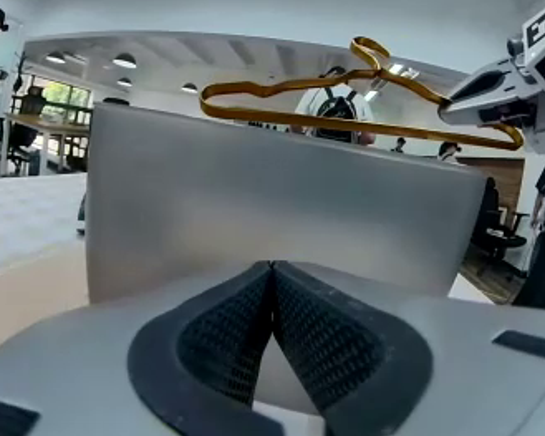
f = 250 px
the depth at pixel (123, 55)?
approx. 4.30 metres
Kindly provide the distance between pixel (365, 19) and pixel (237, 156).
approx. 3.43 metres
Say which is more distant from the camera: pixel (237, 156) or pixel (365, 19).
pixel (365, 19)
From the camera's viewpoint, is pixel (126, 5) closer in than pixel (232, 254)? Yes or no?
no
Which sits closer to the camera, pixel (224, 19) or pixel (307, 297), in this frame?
pixel (307, 297)
